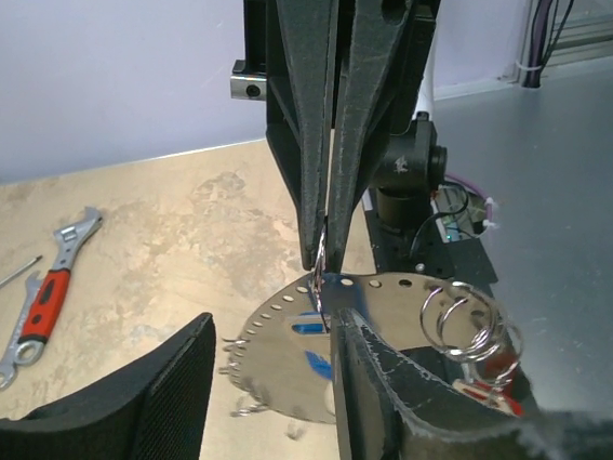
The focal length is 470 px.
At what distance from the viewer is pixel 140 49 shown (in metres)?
0.702

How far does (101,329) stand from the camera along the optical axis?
1.785ft

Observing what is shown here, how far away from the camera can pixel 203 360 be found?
0.416 ft

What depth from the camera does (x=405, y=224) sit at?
54.8 cm

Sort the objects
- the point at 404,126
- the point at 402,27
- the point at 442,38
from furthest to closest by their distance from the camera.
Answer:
the point at 442,38 → the point at 404,126 → the point at 402,27

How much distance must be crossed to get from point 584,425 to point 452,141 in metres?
0.685

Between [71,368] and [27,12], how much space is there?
0.502 meters

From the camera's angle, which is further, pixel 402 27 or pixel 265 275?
pixel 265 275

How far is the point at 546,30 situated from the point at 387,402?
2.499 ft

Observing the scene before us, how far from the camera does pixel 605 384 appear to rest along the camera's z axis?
40.7 cm

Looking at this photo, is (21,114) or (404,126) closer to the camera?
(404,126)

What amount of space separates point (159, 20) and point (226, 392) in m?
0.526

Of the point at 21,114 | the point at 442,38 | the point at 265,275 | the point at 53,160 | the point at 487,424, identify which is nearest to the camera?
the point at 487,424

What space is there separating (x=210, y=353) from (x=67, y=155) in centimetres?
81.7

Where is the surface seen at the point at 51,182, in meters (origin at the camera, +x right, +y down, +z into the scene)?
(-0.432, -0.080, 0.783)

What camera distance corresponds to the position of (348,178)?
0.144 metres

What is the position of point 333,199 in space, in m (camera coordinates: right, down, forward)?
(0.008, -0.009, 0.146)

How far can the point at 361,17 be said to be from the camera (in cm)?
14.3

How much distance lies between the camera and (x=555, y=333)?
446 mm

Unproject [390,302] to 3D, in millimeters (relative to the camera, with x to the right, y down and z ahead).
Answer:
(27, 24, 151)

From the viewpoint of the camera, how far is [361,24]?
0.470 ft

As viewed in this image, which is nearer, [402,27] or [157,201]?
[402,27]

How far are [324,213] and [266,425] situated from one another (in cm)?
34.6
